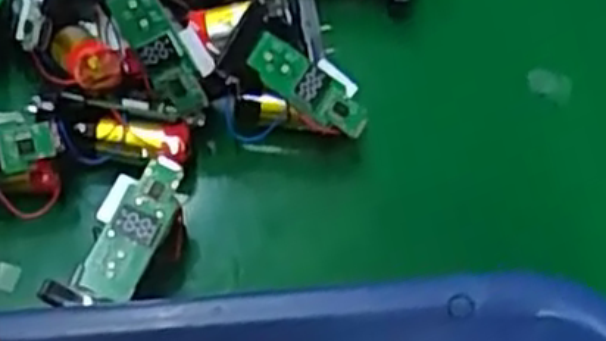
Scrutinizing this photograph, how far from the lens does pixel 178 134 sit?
29.7cm

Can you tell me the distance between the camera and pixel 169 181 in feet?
0.906

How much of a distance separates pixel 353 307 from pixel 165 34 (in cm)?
9.9

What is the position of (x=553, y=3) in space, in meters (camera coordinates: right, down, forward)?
(0.091, -0.060, 0.348)

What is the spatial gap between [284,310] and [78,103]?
95 millimetres

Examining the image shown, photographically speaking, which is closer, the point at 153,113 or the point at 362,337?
the point at 362,337

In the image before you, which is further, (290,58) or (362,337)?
(290,58)

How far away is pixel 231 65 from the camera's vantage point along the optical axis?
29.0cm

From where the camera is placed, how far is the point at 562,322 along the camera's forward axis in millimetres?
253

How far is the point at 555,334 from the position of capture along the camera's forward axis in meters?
0.255

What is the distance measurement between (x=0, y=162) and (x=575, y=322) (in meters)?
0.170

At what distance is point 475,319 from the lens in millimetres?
255

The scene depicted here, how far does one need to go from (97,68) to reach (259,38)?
5.0cm

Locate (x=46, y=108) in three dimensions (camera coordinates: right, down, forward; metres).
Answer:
(-0.078, -0.019, 0.287)

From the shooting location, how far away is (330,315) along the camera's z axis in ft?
0.833

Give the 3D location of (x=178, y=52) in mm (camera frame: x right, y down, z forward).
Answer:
(-37, -36, 287)

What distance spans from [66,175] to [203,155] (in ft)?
0.167

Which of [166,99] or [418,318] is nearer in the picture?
[418,318]

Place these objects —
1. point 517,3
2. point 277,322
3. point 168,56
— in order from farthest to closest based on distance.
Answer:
point 517,3, point 168,56, point 277,322

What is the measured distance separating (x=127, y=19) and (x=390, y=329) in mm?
121

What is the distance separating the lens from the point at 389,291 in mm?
256

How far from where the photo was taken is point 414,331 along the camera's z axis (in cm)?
25.7

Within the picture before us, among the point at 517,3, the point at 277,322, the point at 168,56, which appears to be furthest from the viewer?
the point at 517,3
